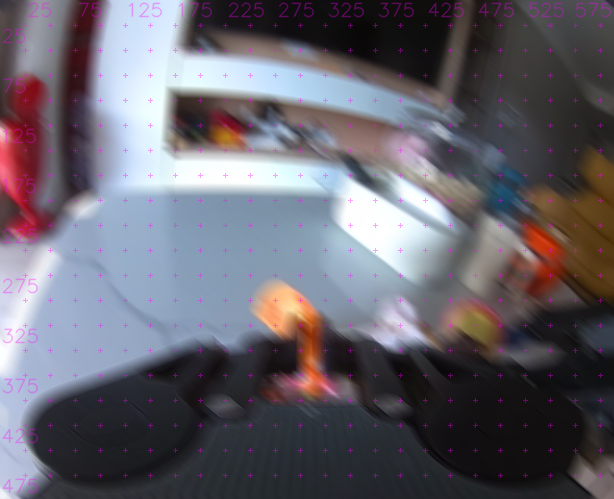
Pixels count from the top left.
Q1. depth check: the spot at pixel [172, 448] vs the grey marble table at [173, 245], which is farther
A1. That's the grey marble table at [173, 245].

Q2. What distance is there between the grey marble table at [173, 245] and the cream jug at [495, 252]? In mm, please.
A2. They're about 508mm apart.

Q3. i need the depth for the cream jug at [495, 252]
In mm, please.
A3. It's roughly 396mm from the lens.

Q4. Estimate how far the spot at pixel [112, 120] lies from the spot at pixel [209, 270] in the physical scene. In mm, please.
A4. ~1246mm

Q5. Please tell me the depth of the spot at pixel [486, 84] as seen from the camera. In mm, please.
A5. 1572mm.

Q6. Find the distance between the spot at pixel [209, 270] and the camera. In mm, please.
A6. 366mm from the camera.

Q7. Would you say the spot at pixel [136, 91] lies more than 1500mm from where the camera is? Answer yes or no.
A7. no

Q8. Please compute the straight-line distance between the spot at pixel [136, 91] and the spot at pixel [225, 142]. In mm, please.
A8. Straight line: 572mm.

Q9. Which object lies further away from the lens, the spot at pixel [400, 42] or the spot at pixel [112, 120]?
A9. the spot at pixel [400, 42]

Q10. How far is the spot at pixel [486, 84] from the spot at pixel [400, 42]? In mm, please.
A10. Straight line: 854mm.

